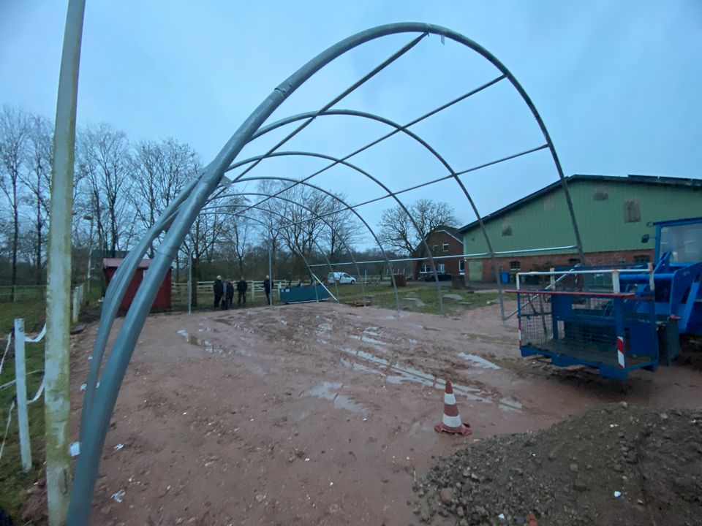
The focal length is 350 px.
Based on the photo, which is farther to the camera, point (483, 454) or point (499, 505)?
point (483, 454)

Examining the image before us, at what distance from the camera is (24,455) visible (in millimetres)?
3080

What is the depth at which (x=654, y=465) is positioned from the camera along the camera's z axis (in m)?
2.41

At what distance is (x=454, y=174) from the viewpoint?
25.8 ft

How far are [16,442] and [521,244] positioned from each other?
21.3 meters

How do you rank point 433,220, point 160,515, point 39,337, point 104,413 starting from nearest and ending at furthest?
point 104,413, point 160,515, point 39,337, point 433,220

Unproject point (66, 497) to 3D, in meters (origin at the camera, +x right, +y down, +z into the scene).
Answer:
(-1.83, 1.51, 2.24)

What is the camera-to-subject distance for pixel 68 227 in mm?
2283

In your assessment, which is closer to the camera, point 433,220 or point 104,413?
point 104,413

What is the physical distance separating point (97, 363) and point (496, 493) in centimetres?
338

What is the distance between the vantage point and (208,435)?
3.87m

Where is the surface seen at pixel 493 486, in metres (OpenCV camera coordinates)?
(1.05, 1.66, 2.58)

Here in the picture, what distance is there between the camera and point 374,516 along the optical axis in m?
2.52

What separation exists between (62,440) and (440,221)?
38.1 meters

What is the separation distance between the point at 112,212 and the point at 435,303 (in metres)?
25.0

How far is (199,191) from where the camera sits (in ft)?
8.43

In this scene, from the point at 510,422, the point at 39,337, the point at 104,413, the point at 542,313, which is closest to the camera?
the point at 104,413

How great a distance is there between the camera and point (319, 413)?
438 cm

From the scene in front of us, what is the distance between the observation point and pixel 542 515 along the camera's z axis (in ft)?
7.54

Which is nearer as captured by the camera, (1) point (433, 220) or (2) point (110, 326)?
(2) point (110, 326)

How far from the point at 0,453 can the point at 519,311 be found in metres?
6.37

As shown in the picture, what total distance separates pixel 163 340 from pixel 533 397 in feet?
29.5

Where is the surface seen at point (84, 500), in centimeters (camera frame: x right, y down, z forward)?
(-160, 142, 208)
